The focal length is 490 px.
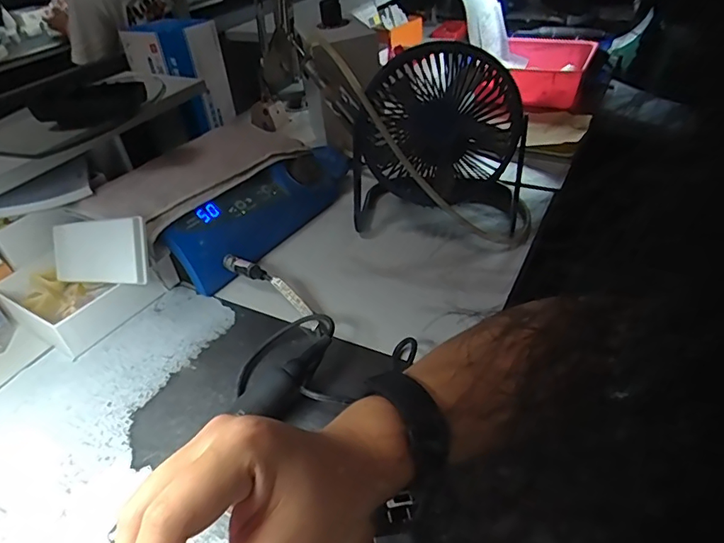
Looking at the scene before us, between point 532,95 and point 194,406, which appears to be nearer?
point 194,406

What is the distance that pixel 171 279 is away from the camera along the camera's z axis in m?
0.517

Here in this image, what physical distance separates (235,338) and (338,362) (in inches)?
4.06

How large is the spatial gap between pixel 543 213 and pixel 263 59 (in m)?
0.482

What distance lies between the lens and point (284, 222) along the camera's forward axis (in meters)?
0.580

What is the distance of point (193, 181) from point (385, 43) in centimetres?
70.1

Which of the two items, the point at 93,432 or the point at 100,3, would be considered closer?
the point at 93,432

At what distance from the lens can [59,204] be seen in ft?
1.670

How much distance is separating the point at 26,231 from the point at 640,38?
1.246 metres

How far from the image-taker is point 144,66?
2.219 ft

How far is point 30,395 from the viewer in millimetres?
419

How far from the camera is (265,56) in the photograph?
755 mm

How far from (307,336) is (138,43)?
0.492 metres

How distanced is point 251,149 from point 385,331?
0.286 m

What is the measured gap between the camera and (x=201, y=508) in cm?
19.1

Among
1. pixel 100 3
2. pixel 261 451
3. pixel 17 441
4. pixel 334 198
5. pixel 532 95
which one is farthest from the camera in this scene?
pixel 100 3

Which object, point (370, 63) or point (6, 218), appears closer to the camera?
point (6, 218)

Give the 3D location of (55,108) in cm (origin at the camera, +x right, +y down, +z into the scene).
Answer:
(-31.5, -16.7, 50.3)

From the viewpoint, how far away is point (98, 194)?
0.528m

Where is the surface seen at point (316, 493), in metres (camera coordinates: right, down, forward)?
(-0.020, 0.099, 0.219)

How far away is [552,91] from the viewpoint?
825 millimetres

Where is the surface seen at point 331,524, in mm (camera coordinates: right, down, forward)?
(-14, 114, 221)

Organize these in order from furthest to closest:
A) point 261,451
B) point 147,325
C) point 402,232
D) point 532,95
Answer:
point 532,95 → point 402,232 → point 147,325 → point 261,451
